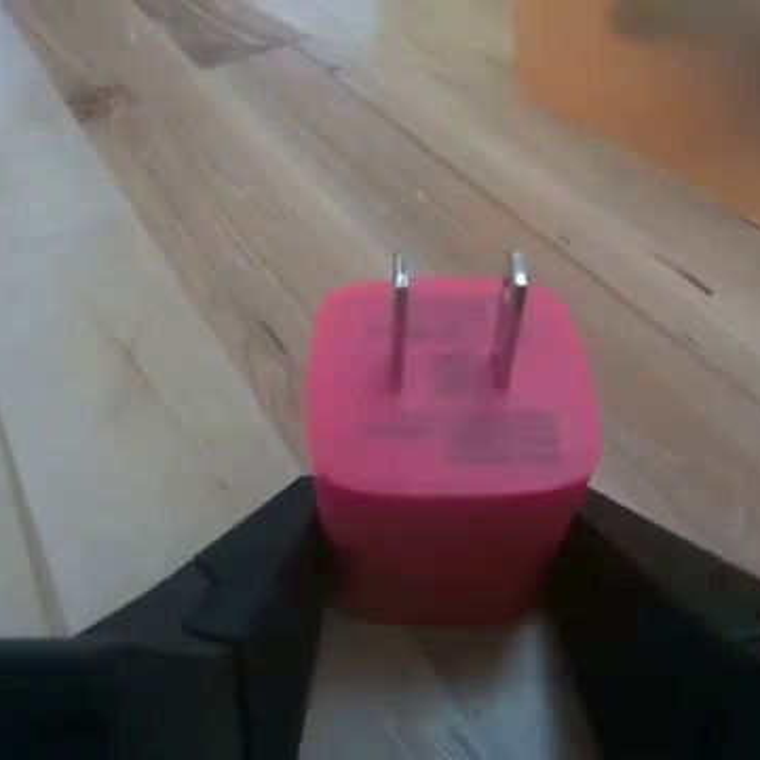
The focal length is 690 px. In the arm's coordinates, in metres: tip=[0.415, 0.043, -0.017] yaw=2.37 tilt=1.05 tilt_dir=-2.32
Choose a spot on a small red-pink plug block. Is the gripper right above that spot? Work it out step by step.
Small red-pink plug block: at (454, 457)
Going straight down, the gripper lands at: (438, 502)
Gap right in the image ≈ -0.001 m
Gap up in the image ≈ -0.013 m (measured parallel to the ground, though from here the point appears above the landing spot)
Image right, in the arm's axes = (cos(yaw), sin(yaw)) = (cos(2.37), sin(2.37)) = (-0.717, 0.697)
Image up, in the arm's axes = (-sin(yaw), cos(yaw)) = (-0.697, -0.717)
Move = gap right * image right + gap up * image up = -0.001 * (-0.717, 0.697) + (-0.013) * (-0.697, -0.717) = (0.010, 0.009) m
New position = tip + move = (0.415, 0.043) + (0.010, 0.009) = (0.425, 0.052) m
Length of the move = sqrt(0.010^2 + 0.009^2) = 0.013 m
Lined up (within 0.02 m)? 0.013 < 0.02, so yes
